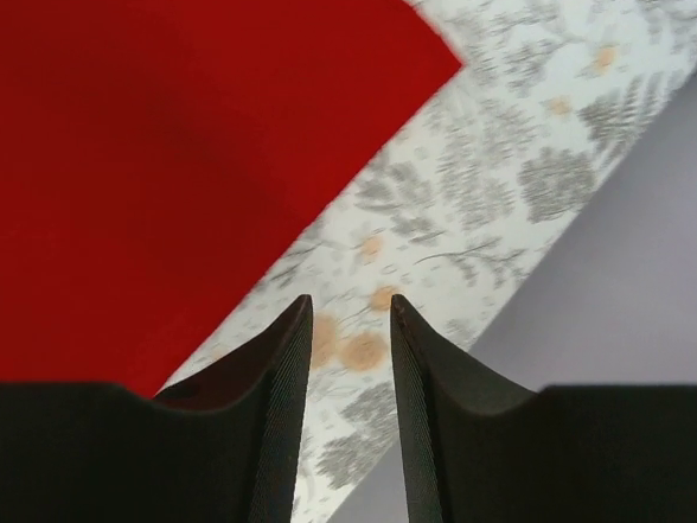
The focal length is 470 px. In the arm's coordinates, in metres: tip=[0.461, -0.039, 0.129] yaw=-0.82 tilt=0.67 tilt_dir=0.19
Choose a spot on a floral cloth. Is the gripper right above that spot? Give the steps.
Floral cloth: at (576, 45)
Going straight down, the gripper lands at: (269, 217)
Error right in the image ≈ 0.196 m
Error up in the image ≈ 0.092 m
Image right, in the arm's axes = (cos(yaw), sin(yaw)) = (cos(-0.82), sin(-0.82)) = (0.682, -0.731)
Image up, in the arm's axes = (-sin(yaw), cos(yaw)) = (0.731, 0.682)
Move = error right · image right + error up · image up = 0.196 · (0.682, -0.731) + 0.092 · (0.731, 0.682) = (0.201, -0.081) m
New position = tip + move = (0.461, -0.039) + (0.201, -0.081) = (0.662, -0.120) m
Distance to move = √(0.201² + (-0.081)²) = 0.217 m
Lined up (within 0.02 m)? 0.217 ≥ 0.02, so no
